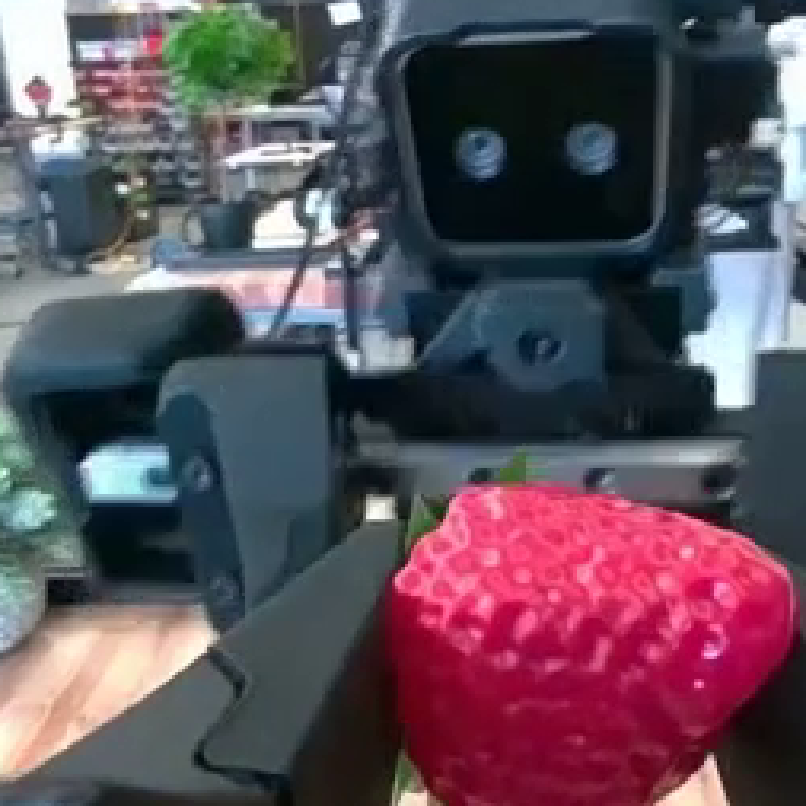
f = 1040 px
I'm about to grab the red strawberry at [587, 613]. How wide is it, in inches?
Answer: ~1.2 in
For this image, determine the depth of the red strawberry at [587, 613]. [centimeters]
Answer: ~8.1 cm
